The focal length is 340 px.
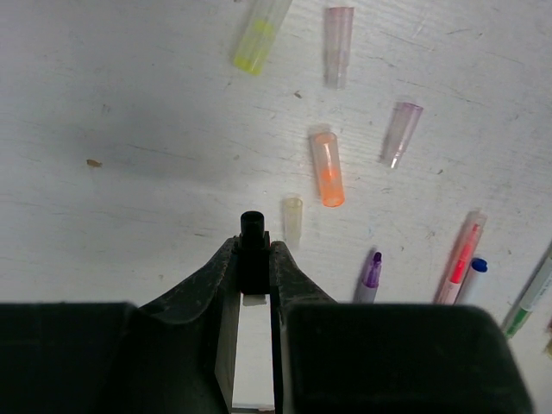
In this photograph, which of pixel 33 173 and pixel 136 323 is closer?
pixel 136 323

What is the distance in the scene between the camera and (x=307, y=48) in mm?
150

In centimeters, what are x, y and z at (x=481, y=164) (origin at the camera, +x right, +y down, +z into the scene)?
(12.1, -2.6, 19.1)

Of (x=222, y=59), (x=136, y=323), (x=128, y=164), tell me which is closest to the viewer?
(x=136, y=323)

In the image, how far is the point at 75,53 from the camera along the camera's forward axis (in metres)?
0.14

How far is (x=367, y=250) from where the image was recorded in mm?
216

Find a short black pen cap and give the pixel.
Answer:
[252, 226]

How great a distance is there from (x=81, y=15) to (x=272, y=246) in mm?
120

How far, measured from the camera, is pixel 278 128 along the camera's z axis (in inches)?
6.60

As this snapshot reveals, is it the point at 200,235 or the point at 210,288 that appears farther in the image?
the point at 200,235

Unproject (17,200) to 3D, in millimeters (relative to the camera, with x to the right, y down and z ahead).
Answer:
(-131, -5, 174)

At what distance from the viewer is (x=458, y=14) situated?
148 millimetres

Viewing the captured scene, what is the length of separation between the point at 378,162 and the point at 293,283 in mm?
114

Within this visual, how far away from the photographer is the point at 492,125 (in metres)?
0.18

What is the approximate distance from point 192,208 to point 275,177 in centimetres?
4.9

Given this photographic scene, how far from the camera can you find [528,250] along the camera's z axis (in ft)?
0.76

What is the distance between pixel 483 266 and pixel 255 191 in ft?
0.54

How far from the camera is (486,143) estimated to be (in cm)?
18.4
